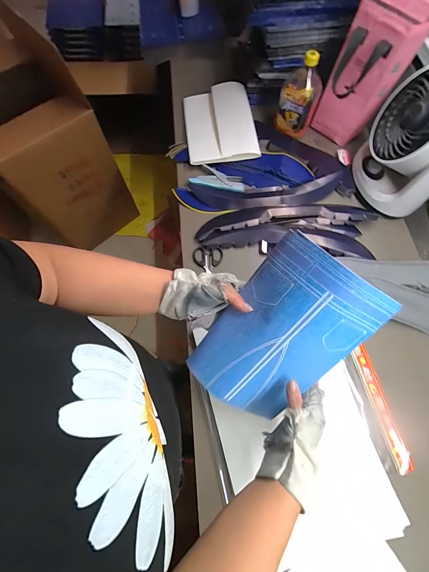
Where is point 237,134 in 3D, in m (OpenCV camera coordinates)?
(0.088, -0.584, 0.997)

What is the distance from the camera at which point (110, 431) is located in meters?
0.18

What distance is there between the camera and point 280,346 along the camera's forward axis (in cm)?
37.1

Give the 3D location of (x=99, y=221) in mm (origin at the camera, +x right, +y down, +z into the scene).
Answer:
(-612, -345, 1375)

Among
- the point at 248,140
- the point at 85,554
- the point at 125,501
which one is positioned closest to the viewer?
the point at 85,554

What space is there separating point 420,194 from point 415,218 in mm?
140

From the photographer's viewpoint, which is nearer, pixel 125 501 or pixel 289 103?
pixel 125 501

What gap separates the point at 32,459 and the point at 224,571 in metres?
0.25

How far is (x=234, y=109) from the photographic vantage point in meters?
0.91

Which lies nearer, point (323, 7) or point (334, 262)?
point (334, 262)

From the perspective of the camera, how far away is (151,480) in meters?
0.19

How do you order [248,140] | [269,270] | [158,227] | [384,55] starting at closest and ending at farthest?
[269,270] → [384,55] → [248,140] → [158,227]

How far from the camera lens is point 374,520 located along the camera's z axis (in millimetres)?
459

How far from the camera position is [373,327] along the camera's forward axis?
0.36 meters

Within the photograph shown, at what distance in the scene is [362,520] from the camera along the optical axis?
18.09 inches

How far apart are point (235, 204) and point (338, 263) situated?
17.11 inches

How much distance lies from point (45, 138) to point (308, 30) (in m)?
0.93

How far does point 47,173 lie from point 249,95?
848mm

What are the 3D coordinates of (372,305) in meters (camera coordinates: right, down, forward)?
(0.204, 0.025, 0.334)

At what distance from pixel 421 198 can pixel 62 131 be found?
1.19m

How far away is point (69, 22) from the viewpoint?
180.7 cm

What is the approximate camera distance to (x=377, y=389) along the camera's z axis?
0.55 meters

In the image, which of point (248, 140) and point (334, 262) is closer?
point (334, 262)
